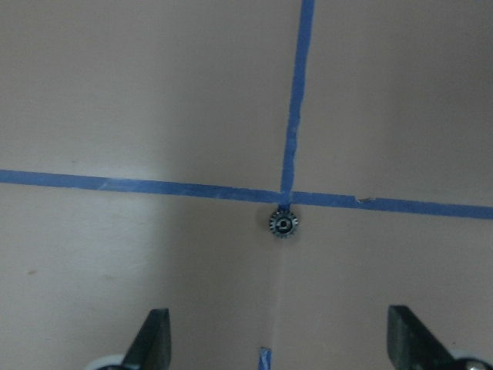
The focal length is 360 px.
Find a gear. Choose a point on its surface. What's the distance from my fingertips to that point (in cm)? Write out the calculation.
Where the fingertips would meet: at (276, 314), depth ≈ 16.0 cm
Gear: at (283, 223), depth ≈ 27.7 cm
Ahead = object depth − fingertip depth = 27.7 − 16.0 = 11.7 cm
Right of the fingertips ≈ 1.4 cm
Down from the fingertips ≈ -2.9 cm
Total distance = √(ahead² + right² + down²) = √(11.7² + 1.4² + (-2.9)²) = 12.1 cm
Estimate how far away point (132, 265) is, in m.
0.282
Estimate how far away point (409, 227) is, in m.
0.285
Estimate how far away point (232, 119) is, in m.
0.274
